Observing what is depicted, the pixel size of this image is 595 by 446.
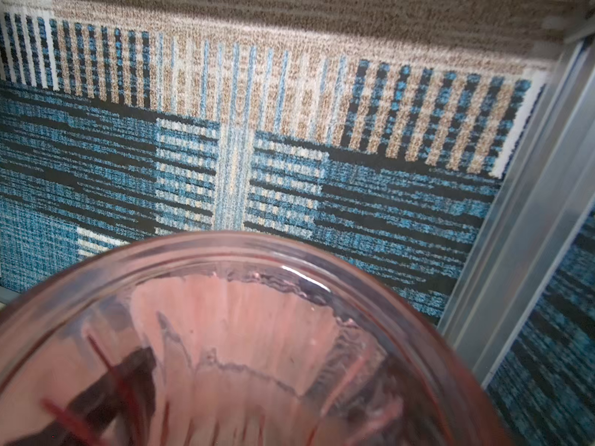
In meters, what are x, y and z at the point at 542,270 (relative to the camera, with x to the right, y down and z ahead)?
(0.161, 0.029, 0.184)

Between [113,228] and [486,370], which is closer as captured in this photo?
[486,370]

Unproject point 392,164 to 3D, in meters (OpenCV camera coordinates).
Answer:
(0.075, -0.044, 0.211)

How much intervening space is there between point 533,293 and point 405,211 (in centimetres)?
9.5

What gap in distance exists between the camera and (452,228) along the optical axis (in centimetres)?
21.8

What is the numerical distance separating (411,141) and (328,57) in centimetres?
8.8

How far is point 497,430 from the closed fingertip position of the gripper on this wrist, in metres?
0.064

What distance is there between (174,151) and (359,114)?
176 millimetres

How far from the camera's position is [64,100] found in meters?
0.242

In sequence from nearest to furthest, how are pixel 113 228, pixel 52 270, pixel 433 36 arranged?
pixel 433 36
pixel 113 228
pixel 52 270

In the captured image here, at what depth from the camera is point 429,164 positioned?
207 mm

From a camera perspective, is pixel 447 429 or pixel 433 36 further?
pixel 433 36

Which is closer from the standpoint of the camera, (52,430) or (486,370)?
(52,430)

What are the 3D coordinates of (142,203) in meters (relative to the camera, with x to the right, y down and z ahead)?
(-0.172, -0.020, 0.262)

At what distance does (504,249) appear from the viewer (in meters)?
0.198

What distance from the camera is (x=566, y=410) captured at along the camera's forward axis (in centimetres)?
15.5

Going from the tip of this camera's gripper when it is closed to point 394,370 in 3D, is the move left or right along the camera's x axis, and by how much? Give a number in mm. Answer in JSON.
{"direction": "right", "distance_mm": 41}

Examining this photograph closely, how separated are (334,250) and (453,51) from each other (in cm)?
16.4

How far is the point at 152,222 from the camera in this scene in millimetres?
267

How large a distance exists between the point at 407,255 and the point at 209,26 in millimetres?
248

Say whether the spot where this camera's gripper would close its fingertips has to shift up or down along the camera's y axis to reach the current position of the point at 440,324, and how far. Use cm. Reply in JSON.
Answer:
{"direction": "down", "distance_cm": 3.5}

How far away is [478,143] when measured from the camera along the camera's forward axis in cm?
19.7

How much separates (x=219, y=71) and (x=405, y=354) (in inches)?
9.06

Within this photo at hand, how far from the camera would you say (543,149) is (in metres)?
0.179

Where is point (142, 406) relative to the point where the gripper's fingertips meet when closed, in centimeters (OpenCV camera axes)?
(-3.9, 0.5, -1.9)

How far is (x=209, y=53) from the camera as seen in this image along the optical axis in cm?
20.8

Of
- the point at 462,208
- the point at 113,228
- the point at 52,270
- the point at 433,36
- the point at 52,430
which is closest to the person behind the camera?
the point at 52,430
